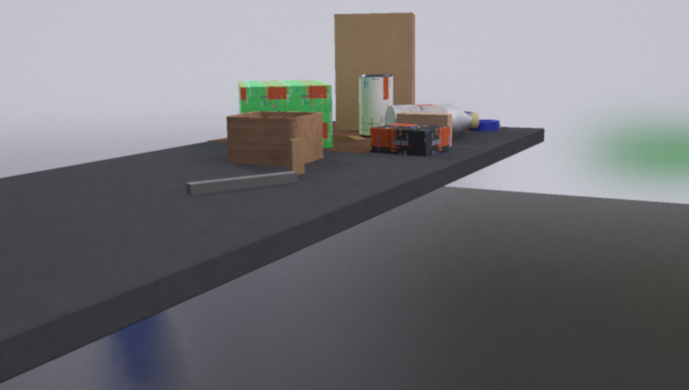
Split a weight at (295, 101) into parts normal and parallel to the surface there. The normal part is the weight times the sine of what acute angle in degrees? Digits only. 0
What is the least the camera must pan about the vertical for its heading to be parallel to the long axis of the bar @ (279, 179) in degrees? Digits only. 57
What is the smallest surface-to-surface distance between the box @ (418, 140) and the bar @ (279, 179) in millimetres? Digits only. 292
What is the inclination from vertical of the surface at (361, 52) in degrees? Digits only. 0
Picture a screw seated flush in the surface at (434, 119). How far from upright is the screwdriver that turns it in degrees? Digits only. 90
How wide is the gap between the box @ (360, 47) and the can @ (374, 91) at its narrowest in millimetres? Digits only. 72
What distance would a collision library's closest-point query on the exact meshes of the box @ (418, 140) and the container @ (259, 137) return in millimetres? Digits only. 93
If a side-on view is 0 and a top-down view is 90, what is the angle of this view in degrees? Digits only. 11
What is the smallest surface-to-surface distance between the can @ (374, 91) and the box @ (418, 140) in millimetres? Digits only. 148
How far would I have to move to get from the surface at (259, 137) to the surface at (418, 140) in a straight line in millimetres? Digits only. 259
